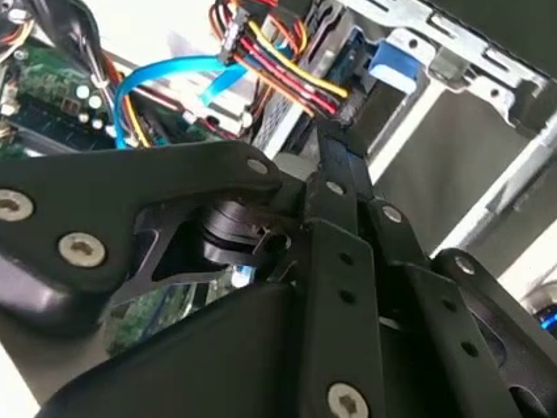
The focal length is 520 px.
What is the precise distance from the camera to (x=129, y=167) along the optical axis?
9.2 centimetres

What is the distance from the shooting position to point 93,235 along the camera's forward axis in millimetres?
75

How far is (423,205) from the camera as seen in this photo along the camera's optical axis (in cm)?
28.4

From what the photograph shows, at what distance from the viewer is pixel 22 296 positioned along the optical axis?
2.62 inches

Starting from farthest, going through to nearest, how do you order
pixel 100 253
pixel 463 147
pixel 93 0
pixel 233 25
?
pixel 93 0 → pixel 463 147 → pixel 233 25 → pixel 100 253

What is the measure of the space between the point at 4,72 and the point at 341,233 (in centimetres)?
31.4

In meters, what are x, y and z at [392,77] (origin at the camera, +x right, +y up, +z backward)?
(0.039, 0.045, -0.175)

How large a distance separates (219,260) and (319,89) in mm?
97

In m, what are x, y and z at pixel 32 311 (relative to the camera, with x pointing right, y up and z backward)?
(-0.031, -0.013, -0.067)

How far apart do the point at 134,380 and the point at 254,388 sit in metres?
0.02

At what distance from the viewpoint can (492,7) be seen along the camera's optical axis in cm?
14.9

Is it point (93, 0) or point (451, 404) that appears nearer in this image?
point (451, 404)

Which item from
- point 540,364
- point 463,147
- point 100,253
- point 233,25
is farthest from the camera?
point 463,147

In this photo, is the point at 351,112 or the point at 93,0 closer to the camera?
the point at 351,112

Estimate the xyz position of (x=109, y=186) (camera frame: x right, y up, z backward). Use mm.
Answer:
(-27, 4, -85)

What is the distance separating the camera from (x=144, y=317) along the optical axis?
0.45 m

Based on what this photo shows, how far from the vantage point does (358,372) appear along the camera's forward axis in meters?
0.07

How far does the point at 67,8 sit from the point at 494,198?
18.8 cm

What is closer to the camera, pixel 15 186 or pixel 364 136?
pixel 15 186

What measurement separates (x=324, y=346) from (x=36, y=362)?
1.43 inches

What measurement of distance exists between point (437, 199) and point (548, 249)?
8.12 inches

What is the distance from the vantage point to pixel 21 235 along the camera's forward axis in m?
0.07

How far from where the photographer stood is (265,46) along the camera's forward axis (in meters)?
0.18
